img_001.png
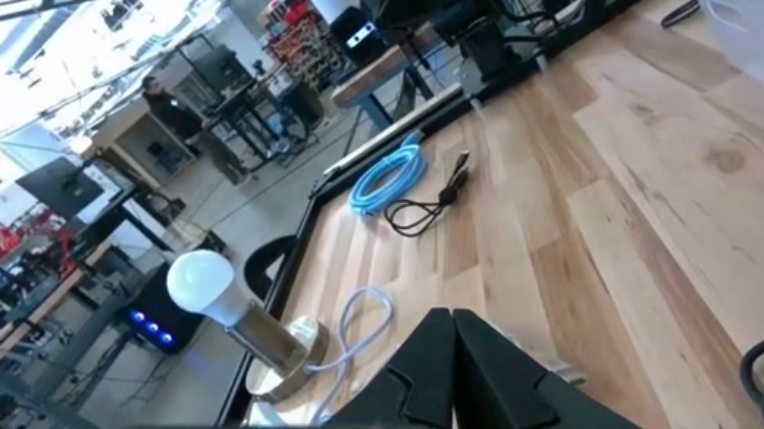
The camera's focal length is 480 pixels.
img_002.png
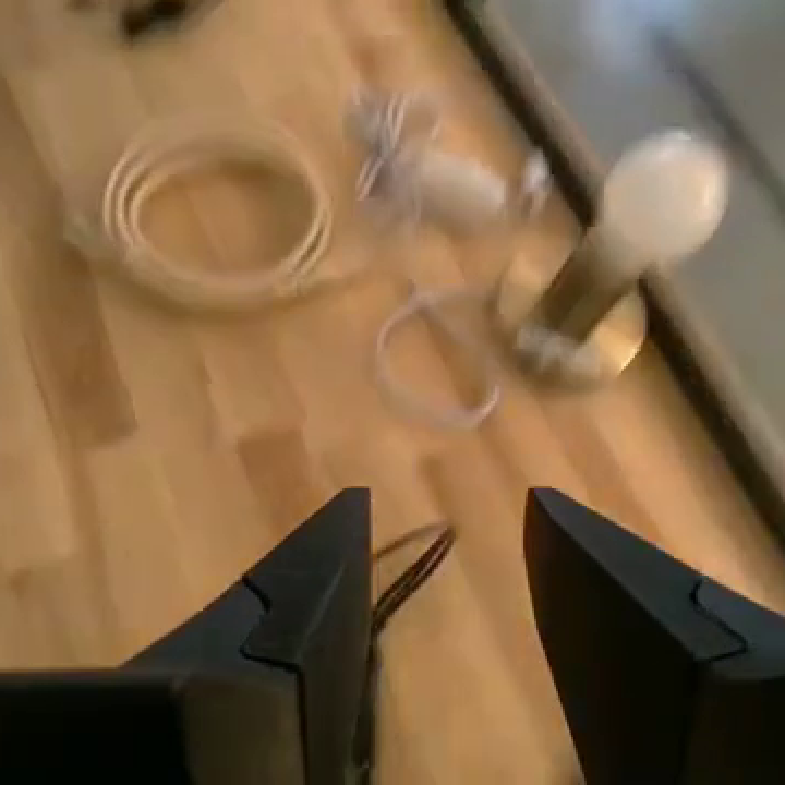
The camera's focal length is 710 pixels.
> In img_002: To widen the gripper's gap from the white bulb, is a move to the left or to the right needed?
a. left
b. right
a
